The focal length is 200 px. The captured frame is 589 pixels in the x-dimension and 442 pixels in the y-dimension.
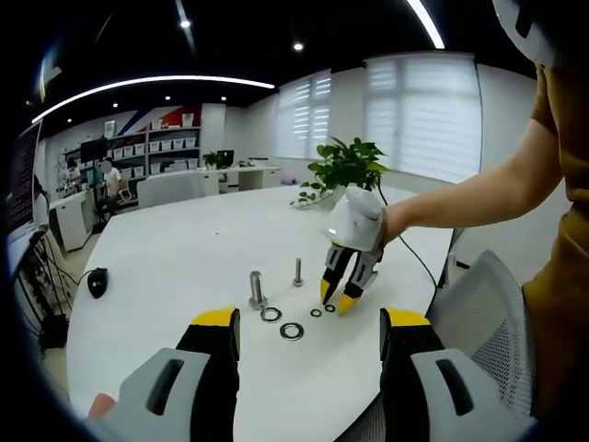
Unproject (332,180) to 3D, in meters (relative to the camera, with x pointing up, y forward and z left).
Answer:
(0.217, 0.930, -0.136)

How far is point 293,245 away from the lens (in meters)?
0.545

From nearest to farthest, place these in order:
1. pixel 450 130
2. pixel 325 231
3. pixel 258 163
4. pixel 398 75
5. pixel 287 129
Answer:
pixel 325 231 < pixel 450 130 < pixel 398 75 < pixel 258 163 < pixel 287 129

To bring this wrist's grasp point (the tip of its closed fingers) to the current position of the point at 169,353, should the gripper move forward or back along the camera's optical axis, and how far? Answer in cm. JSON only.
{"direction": "back", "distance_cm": 6.2}

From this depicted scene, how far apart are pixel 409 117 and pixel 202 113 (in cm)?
461.4

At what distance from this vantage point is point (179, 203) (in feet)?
3.035

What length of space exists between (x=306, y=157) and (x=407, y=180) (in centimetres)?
198.9

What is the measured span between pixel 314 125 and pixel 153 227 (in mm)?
3331

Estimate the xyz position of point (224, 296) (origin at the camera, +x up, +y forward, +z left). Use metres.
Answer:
(-0.133, 0.324, 0.150)

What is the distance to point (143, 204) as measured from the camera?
83.2 centimetres

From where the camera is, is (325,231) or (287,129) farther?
(287,129)

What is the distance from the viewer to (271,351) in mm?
229

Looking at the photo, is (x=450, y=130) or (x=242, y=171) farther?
(x=242, y=171)

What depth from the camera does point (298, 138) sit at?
3605 millimetres

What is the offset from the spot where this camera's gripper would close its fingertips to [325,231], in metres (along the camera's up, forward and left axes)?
(0.051, 0.135, -0.023)

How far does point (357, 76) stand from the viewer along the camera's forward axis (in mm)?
2349

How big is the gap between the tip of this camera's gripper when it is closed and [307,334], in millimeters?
182

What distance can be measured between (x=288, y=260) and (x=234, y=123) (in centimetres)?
547.6

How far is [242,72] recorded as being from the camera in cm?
313.6

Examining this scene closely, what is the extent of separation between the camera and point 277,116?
13.149 ft

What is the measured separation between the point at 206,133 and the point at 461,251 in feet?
18.436

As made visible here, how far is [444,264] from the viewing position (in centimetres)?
45.8

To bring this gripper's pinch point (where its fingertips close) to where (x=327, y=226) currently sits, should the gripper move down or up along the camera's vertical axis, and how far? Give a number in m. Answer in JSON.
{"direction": "up", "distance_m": 0.058}

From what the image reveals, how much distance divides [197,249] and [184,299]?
0.216 meters

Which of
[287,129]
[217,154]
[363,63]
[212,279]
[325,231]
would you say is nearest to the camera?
[325,231]

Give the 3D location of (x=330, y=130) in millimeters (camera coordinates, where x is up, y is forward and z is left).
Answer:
(1583, 2962, -433)

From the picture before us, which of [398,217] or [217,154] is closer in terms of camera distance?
[398,217]
